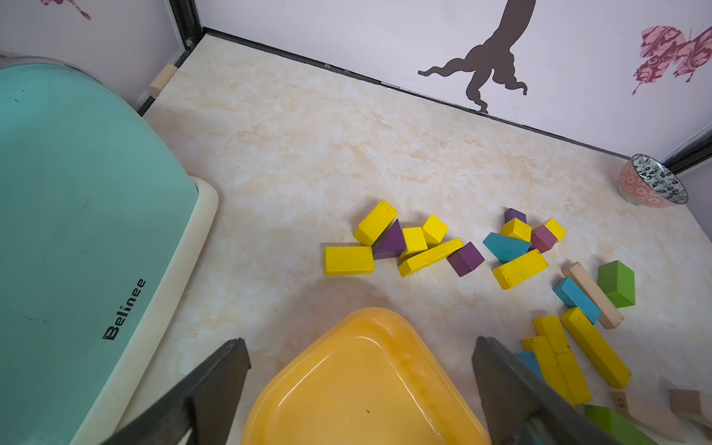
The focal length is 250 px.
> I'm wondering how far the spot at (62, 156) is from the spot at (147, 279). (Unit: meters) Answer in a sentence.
The Euclidean distance from the spot at (147, 279) to the spot at (62, 156) measures 0.107 m.
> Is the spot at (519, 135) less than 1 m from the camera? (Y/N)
Y
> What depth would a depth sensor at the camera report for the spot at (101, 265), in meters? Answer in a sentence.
From the viewpoint of this photo, the spot at (101, 265) is 0.170 m away.
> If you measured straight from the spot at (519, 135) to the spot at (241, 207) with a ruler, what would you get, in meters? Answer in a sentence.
The direct distance between the spot at (519, 135) and the spot at (241, 207) works out to 0.581 m.
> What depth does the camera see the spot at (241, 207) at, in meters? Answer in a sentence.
In this image, the depth of the spot at (241, 207) is roughly 0.319 m.
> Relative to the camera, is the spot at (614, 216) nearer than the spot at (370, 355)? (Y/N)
N
